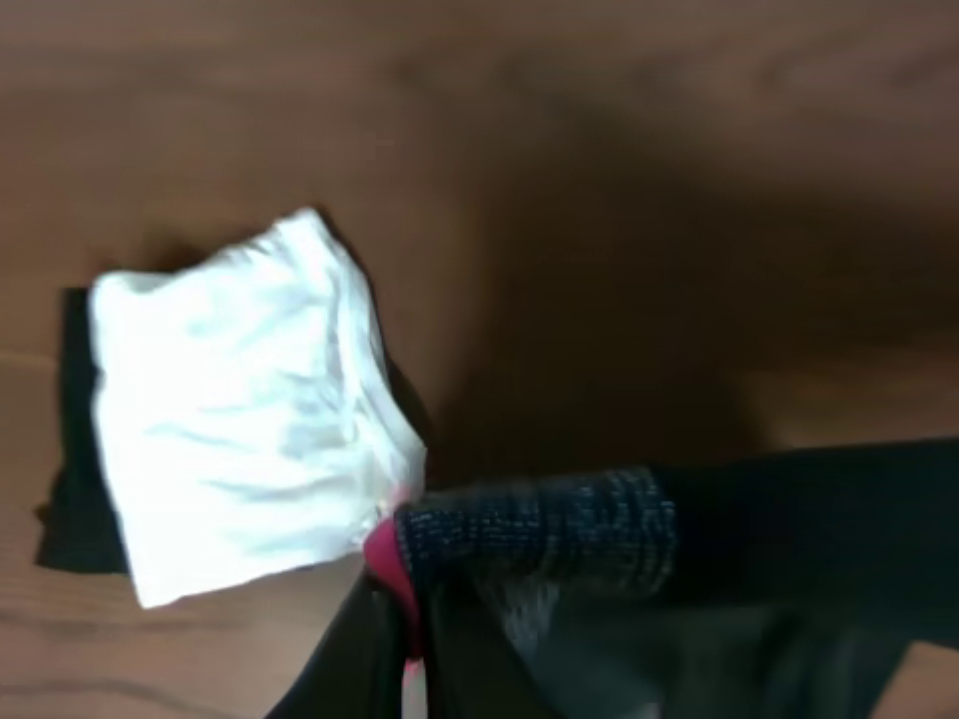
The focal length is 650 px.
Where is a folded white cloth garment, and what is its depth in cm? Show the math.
Pixel: (240, 408)
Endpoints: (195, 267), (296, 568)
Size in pixels = √((296 − 195)² + (568 − 267)²) = 317 px
Real size ≈ 20.9 cm
Depth = focal length × real size / size in pixels = 650 × 20.9 / 317 = 42.9 cm
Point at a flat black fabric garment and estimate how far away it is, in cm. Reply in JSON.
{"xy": [70, 480], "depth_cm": 43.4}
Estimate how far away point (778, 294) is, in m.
0.475
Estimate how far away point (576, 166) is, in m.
0.503
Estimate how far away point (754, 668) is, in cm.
42.0
